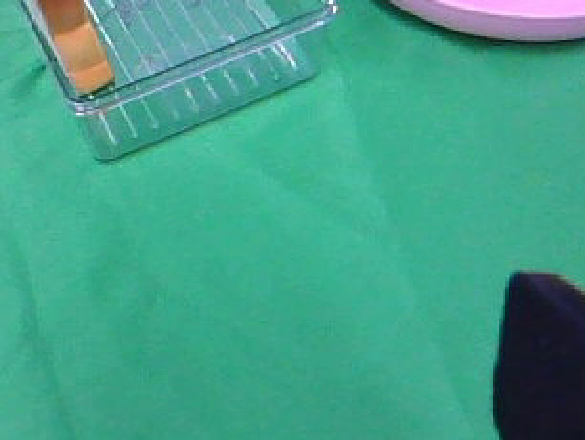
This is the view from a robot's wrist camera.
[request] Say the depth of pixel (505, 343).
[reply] 12.4 centimeters.
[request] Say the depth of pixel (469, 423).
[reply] 37.5 centimeters.
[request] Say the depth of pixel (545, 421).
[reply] 11.4 centimeters.
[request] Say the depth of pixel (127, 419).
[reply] 37.4 centimeters.
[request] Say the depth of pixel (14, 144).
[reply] 44.6 centimeters.
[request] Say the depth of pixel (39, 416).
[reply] 37.4 centimeters.
